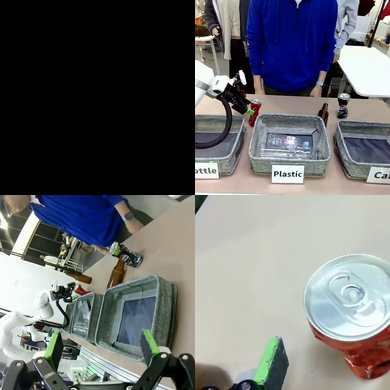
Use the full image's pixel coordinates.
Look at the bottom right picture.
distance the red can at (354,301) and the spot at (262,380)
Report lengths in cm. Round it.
That's roughly 6 centimetres.

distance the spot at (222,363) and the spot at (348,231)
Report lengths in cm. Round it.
That's roughly 20 centimetres.

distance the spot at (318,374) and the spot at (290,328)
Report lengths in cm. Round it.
That's roughly 5 centimetres.

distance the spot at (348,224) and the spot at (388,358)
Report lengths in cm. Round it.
That's roughly 16 centimetres.

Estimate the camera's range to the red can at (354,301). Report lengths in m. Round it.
The depth is 0.12 metres.

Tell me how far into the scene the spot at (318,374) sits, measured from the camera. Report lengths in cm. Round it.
Close to 22 centimetres.

